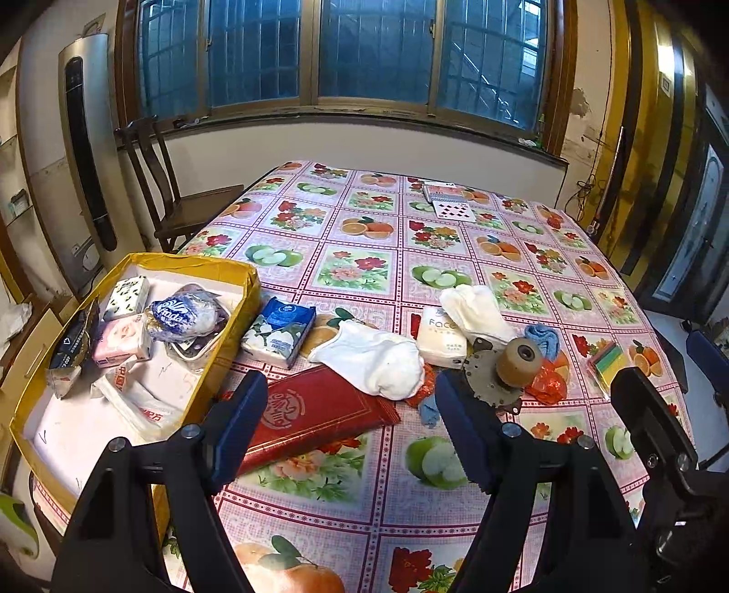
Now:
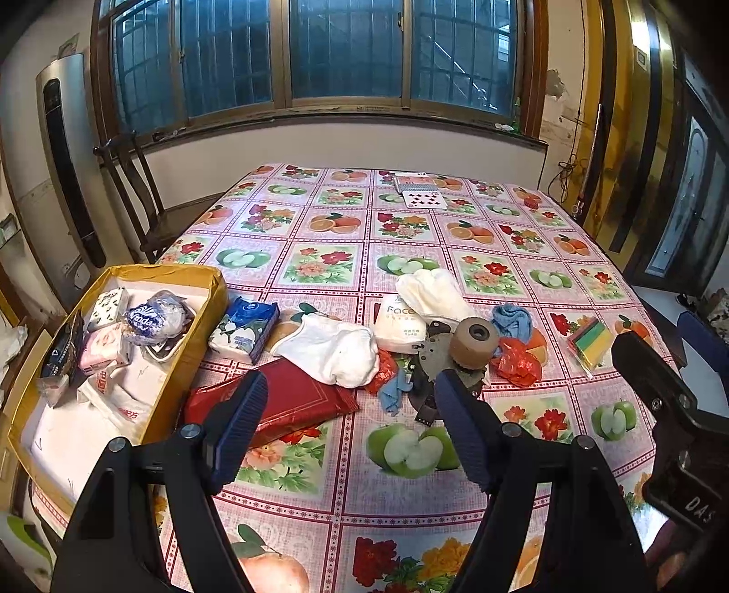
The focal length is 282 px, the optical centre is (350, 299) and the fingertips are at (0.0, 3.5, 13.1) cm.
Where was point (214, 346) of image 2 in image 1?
[248, 348]
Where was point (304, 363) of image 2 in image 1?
[347, 373]
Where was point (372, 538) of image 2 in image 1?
[408, 548]
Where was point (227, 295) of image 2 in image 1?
[260, 294]
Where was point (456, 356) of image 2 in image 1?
[503, 374]
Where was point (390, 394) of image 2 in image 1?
[432, 407]
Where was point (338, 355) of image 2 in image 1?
[386, 367]
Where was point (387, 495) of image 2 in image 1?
[424, 506]
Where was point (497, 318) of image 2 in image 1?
[529, 337]
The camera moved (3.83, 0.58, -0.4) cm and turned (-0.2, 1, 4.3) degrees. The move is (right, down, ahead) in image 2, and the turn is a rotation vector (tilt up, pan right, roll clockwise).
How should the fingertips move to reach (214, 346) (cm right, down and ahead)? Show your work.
Match in image 1: (248, 348)
Lens distortion: too large to triangulate
Depth by eye ≈ 25.8 cm
Right of the camera ≈ -13.7 cm
Down from the camera ≈ 4.8 cm
Offset = (right, down, depth) - fingertips = (-13.7, 4.8, 25.8) - (0.0, 3.5, 13.1) = (-13.7, 1.3, 12.7) cm
If I closed now, would that point be between the fingertips? no
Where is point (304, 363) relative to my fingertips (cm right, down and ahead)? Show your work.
Match in image 1: (347, 373)
Lens distortion: small
With the camera's turn undone = (347, 373) rotated by (0.2, -1, -4.3) degrees = (348, 372)
Shift in x = 348 - 304 = 44 px
Pixels from centre = 348 - 350 = -2 px
Depth = (focal length * move right - pixels from centre * move ahead) / shift = (282 * 3.83 - (-2) * (-0.4)) / 44 = (1080.06 - 0.8) / 44 = 1079.26 / 44 = 24.5 cm
Right of the camera ≈ -4.1 cm
Down from the camera ≈ 5.8 cm
Offset = (right, down, depth) - fingertips = (-4.1, 5.8, 24.5) - (0.0, 3.5, 13.1) = (-4.1, 2.3, 11.4) cm
If I closed now, would that point be between the fingertips? no
